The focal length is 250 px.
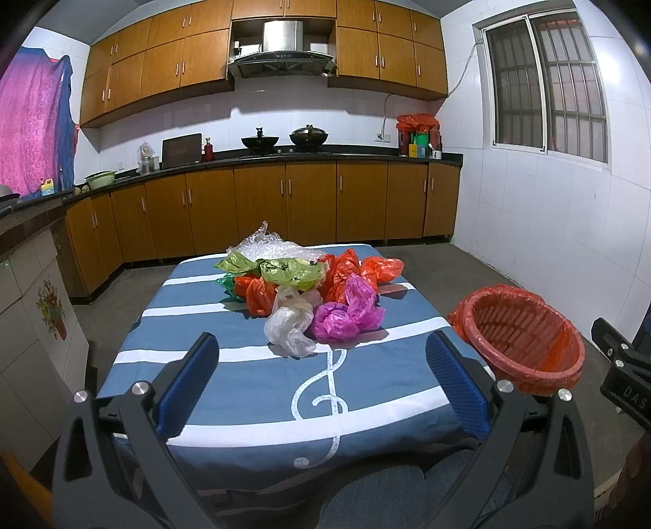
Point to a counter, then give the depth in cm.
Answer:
(285, 159), 165.9 cm

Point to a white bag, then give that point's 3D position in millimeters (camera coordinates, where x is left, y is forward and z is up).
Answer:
(290, 328), at (46, 322, -82)

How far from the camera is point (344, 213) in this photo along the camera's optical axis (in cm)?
191.1

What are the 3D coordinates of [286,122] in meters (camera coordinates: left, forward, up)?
(0.354, 2.008, 1.318)

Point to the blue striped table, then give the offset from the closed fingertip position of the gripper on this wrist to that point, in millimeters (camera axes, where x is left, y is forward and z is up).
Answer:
[244, 379], offset (100, 149, -107)

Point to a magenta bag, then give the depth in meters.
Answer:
(348, 313), 0.356 meters

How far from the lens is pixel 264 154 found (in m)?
1.85

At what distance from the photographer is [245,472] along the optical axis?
177 millimetres

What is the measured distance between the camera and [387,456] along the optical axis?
0.21 m

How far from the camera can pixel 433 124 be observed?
202.8 cm

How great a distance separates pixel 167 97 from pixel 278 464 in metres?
2.54

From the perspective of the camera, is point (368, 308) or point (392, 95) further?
point (392, 95)

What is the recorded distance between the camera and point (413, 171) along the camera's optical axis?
6.121ft

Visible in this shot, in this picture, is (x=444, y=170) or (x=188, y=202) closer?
(x=188, y=202)

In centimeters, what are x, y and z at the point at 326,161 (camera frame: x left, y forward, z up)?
(-1.3, 172.1, 76.8)

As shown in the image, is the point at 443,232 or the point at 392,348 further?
the point at 443,232

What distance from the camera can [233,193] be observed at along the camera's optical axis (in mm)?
1678

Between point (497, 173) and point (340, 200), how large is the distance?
129.7cm

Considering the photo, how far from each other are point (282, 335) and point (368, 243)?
6.226 feet

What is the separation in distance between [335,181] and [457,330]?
5.217 ft

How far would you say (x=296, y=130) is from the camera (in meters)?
1.80

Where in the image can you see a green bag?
(285, 271)
